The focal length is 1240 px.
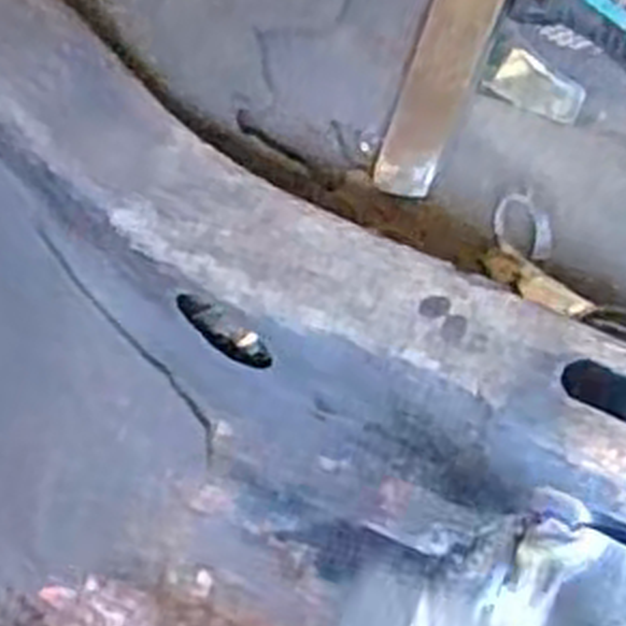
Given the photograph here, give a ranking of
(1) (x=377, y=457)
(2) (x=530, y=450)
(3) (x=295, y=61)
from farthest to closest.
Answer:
(3) (x=295, y=61), (1) (x=377, y=457), (2) (x=530, y=450)

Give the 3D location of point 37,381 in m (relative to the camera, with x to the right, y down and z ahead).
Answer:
(-0.089, 0.022, 0.419)

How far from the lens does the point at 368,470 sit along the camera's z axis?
433 mm

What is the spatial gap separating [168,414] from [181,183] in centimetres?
8.7

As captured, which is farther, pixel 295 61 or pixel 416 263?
pixel 295 61

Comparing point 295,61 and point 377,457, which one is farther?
point 295,61

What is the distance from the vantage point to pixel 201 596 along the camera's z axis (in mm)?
450

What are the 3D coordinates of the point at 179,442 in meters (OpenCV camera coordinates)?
(-0.046, 0.045, 0.448)

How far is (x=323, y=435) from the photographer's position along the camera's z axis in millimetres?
437

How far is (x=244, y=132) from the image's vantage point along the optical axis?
467 millimetres

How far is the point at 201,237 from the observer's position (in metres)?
0.399

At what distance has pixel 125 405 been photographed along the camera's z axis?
1.434 feet

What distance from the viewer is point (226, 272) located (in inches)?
15.45

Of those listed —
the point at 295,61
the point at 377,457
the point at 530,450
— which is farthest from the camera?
the point at 295,61

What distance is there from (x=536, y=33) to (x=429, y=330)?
172 millimetres

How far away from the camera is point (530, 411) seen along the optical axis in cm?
35.0

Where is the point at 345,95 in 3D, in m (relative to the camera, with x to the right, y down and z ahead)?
(0.013, -0.087, 0.491)

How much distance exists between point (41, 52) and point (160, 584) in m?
0.188

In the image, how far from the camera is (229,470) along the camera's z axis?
44.8 centimetres

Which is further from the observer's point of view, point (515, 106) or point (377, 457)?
point (515, 106)

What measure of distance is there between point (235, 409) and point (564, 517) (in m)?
0.122

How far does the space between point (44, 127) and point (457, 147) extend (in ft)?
0.524

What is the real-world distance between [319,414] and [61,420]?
0.085 m
